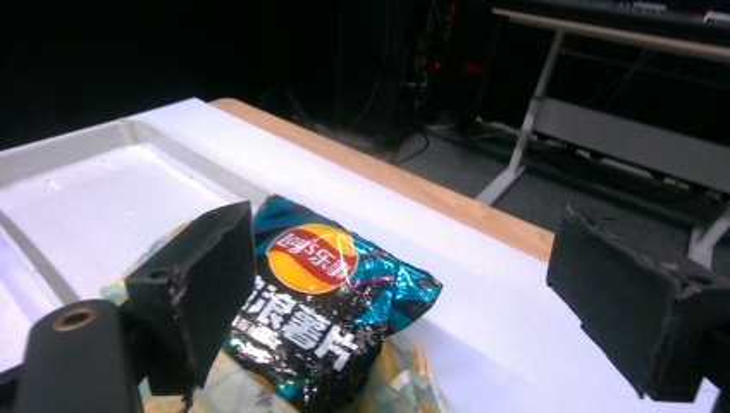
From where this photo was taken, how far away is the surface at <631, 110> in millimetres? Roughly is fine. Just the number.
1423
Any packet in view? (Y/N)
Y
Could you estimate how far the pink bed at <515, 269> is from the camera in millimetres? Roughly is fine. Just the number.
no pink bed in view
